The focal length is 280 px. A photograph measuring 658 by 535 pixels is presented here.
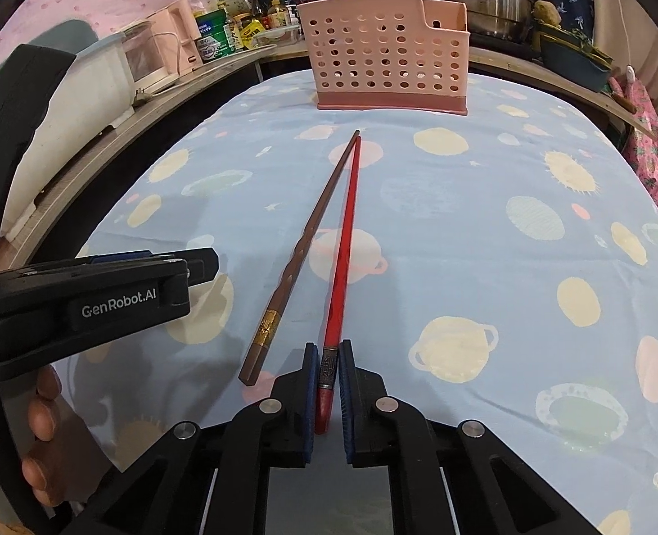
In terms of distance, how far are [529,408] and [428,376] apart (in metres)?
0.054

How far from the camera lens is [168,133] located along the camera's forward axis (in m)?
0.497

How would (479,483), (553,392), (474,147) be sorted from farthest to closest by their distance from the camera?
(474,147) → (553,392) → (479,483)

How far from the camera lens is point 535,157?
199 mm

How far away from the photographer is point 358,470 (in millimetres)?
92

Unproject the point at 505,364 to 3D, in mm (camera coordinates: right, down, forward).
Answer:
(84, 45, 107)

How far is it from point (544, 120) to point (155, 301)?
44.5 centimetres

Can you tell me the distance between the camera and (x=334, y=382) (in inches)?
4.66

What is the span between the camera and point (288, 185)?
215mm

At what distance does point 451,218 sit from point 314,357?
0.125 meters

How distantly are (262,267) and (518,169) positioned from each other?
22.4cm

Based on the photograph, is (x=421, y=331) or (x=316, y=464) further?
(x=421, y=331)

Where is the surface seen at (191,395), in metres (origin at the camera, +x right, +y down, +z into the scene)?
(-0.072, 0.066, 0.122)

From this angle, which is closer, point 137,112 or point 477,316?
point 477,316

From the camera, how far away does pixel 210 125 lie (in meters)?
0.360

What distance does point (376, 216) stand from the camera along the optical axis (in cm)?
17.8

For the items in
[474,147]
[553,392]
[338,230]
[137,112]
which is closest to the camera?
[553,392]

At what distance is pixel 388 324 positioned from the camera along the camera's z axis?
13.2 centimetres

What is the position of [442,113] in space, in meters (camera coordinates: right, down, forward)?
(0.126, -0.175, 0.262)

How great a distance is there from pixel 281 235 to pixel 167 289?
10.6 centimetres

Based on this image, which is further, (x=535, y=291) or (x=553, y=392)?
(x=535, y=291)

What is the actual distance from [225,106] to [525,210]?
482 mm

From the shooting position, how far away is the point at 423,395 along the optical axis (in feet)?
0.353
